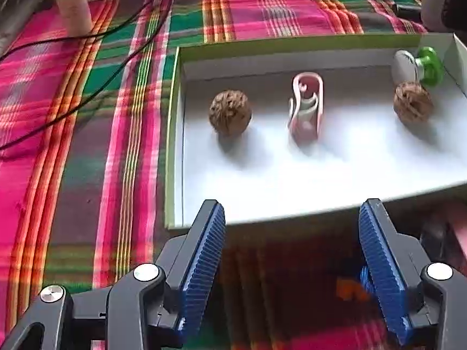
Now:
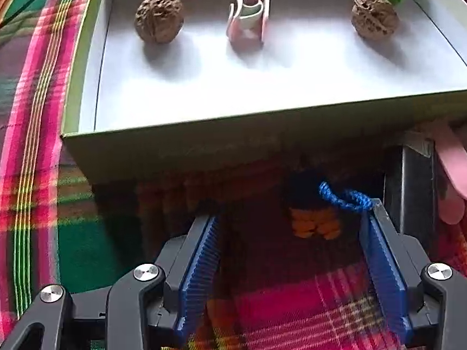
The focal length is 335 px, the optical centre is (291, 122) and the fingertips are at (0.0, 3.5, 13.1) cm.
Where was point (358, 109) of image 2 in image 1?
[394, 205]
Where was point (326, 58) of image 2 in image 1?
[372, 147]
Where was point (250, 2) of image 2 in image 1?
[306, 97]
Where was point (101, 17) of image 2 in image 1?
[179, 108]
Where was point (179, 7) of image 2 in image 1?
[247, 106]
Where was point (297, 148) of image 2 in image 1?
[347, 233]
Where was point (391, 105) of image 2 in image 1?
[420, 199]
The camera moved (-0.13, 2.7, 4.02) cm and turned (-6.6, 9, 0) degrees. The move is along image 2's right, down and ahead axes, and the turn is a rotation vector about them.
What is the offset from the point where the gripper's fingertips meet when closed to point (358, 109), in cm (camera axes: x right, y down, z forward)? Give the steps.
Match in image 1: (394, 205)
Lens distortion: too large to triangulate
Depth by eye ≈ 12.8 cm
Right of the camera = (x − centre x) × depth ÷ focal length = (358 − 291) × 12.8 ÷ 335 = 2.6 cm
Down from the camera = (y − centre y) × depth ÷ focal length = (109 − 122) × 12.8 ÷ 335 = -0.5 cm
From the fingertips = (right, down, depth) − fingertips = (2.6, -0.5, 12.8) − (0.0, 3.5, 13.1) = (2.6, -4.0, -0.3) cm
Would closing now pinch that exact spot? no
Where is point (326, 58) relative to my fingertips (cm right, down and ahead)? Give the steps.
Match in image 1: (372, 147)
Lens distortion: small
With the camera's turn undone = (372, 147) rotated by (6.6, -9, 0) degrees = (318, 108)
Parallax in y = 108 − 58 = 50 px
Pixels from centre = 108 − 122 = -14 px
Depth = (focal length × move down − pixels from centre × move ahead) ÷ parallax = (335 × 2.7 − (-14) × 4.02) ÷ 50 = (904.5 − (-56.28)) ÷ 50 = 960.78 ÷ 50 = 19.2 cm
Right of the camera = (x − centre x) × depth ÷ focal length = (326 − 291) × 19.2 ÷ 335 = 2.0 cm
Down from the camera = (y − centre y) × depth ÷ focal length = (58 − 122) × 19.2 ÷ 335 = -3.7 cm
From the fingertips = (right, down, depth) − fingertips = (2.0, -3.7, 19.2) − (0.0, 3.5, 13.1) = (2.0, -7.2, 6.1) cm
Would closing now pinch that exact spot? no
